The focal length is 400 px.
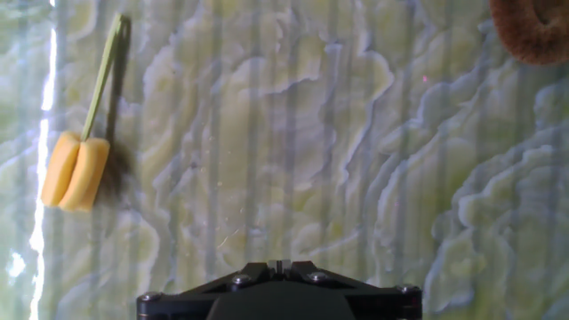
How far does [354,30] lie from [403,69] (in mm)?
64

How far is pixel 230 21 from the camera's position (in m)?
0.410

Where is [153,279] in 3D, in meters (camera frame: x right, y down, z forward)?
(-0.139, 0.128, 0.420)

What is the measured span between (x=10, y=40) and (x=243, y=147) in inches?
10.22

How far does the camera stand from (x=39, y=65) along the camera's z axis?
16.14 inches

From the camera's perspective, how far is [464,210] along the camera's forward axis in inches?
16.55

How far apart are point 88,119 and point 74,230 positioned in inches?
4.64

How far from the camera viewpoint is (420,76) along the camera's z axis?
0.415m

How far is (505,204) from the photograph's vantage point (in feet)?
1.380

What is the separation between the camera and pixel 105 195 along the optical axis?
416 millimetres

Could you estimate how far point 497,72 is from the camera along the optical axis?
41.5 cm

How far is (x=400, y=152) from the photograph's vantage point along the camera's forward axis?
1.369ft

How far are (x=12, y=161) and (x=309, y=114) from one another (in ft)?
1.017

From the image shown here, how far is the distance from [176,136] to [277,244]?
0.153m

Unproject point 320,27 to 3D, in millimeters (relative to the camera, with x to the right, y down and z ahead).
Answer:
(34, -132, 412)

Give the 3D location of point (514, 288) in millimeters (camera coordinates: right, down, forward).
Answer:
(239, 139, 425)

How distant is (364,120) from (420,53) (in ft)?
0.289

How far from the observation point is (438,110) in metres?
0.416
